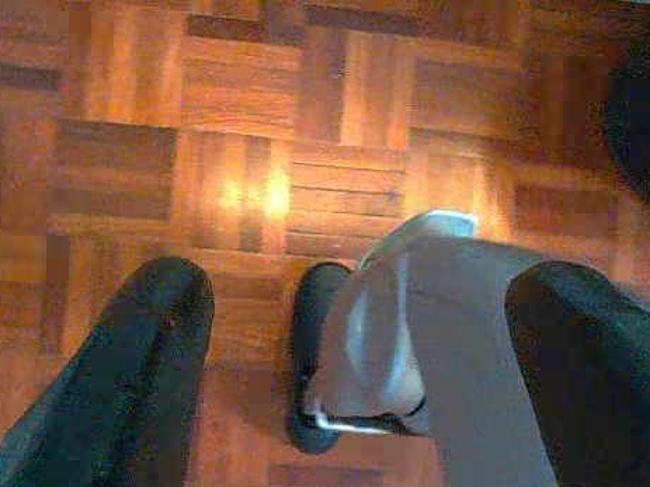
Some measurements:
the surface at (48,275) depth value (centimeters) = 59
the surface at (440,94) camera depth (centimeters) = 63
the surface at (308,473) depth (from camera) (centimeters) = 61
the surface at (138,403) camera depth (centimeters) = 6
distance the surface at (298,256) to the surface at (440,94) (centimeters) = 23
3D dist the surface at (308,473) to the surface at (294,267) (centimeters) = 22
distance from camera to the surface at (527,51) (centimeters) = 64
